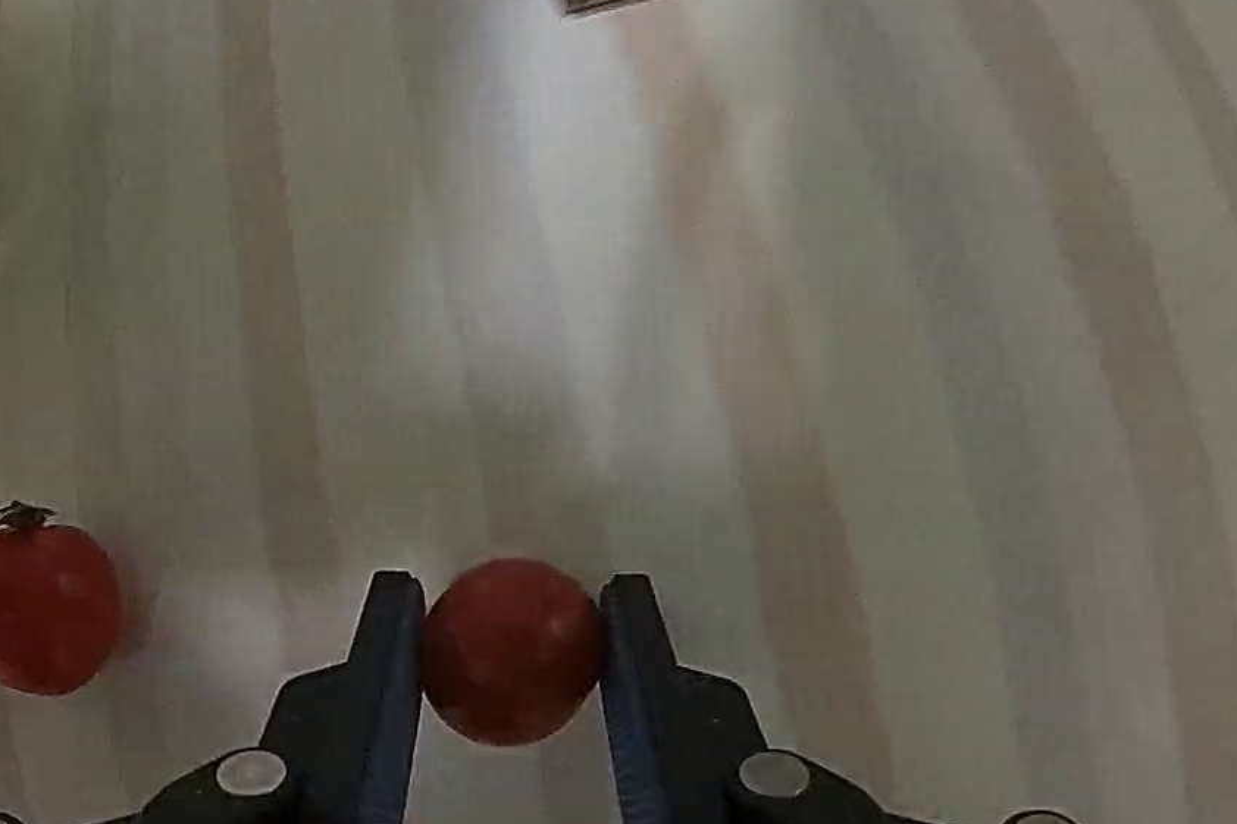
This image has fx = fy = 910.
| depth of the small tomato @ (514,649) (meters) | 0.108 |
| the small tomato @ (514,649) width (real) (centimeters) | 2.3 |
